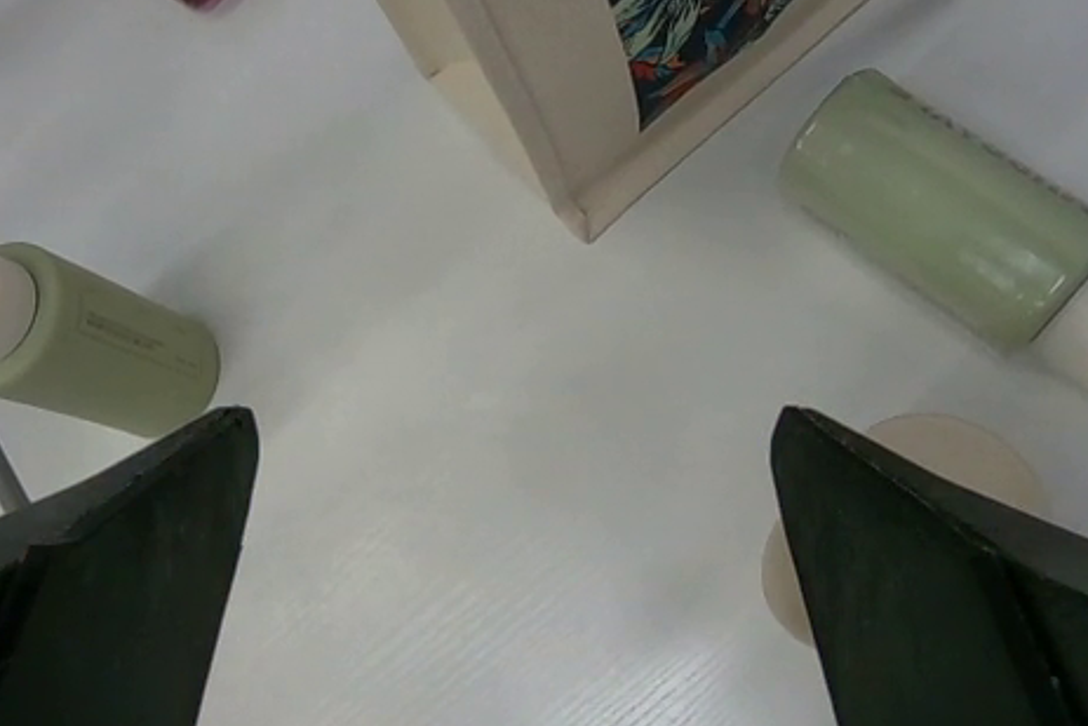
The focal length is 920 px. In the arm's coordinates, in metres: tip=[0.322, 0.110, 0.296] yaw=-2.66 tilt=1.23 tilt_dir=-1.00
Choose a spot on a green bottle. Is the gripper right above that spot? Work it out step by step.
Green bottle: pixel (19, 323)
Going straight down, the gripper lands at: (677, 564)
Gap right in the picture ≈ -0.255 m
Gap up in the picture ≈ 0.096 m
Picture right, in the arm's axes = (cos(yaw), sin(yaw)) = (cos(-2.66), sin(-2.66)) = (-0.886, -0.463)
Picture up, in the arm's axes = (-sin(yaw), cos(yaw)) = (0.463, -0.886)
Move = gap right × picture right + gap up × picture up = -0.255 × (-0.886, -0.463) + 0.096 × (0.463, -0.886) = (0.270, 0.033) m
Goal = tip + move = (0.322, 0.110) + (0.270, 0.033) = (0.592, 0.143) m
Distance to move = √(0.270² + 0.033²) = 0.272 m
Lined up (within 0.02 m)? 0.272 ≥ 0.02, so no
